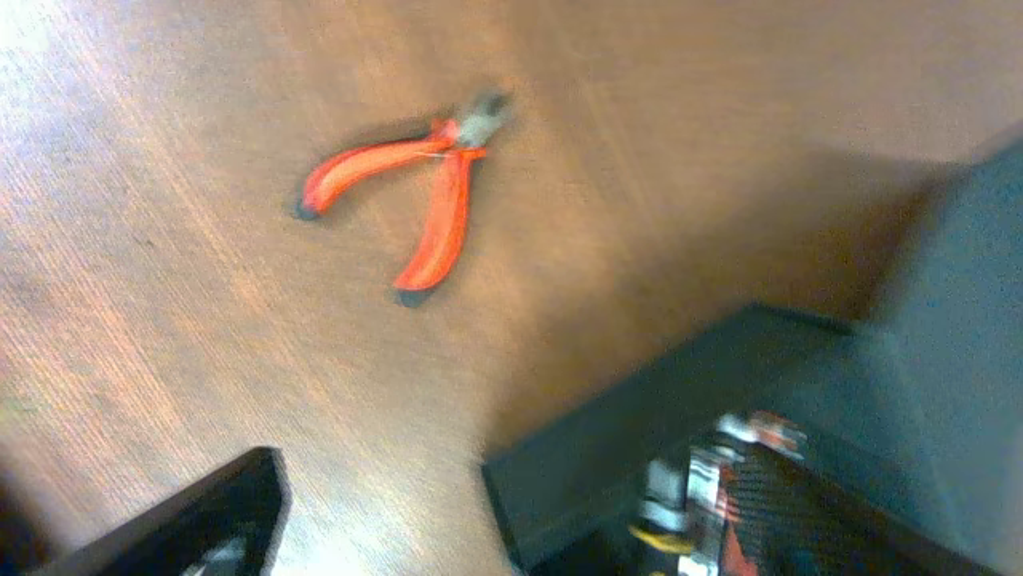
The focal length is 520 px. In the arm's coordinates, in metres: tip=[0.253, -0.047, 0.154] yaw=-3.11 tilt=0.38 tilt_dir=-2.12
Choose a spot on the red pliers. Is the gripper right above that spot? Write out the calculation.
Red pliers: at (456, 141)
Spot straight below the gripper: (435, 309)
Gap right in the image ≈ 0.010 m
Gap up in the image ≈ 0.082 m
Image right, in the arm's axes = (cos(yaw), sin(yaw)) = (cos(-3.11), sin(-3.11)) = (-1.000, -0.032)
Image up, in the arm's axes = (-sin(yaw), cos(yaw)) = (0.032, -1.000)
Move = gap right × image right + gap up × image up = 0.010 × (-1.000, -0.032) + 0.082 × (0.032, -1.000) = (-0.007, -0.082) m
New position = tip + move = (0.253, -0.047) + (-0.007, -0.082) = (0.246, -0.129) m
Distance to move = √((-0.007)² + (-0.082)²) = 0.082 m
Lined up (within 0.02 m)? 0.082 ≥ 0.02, so no
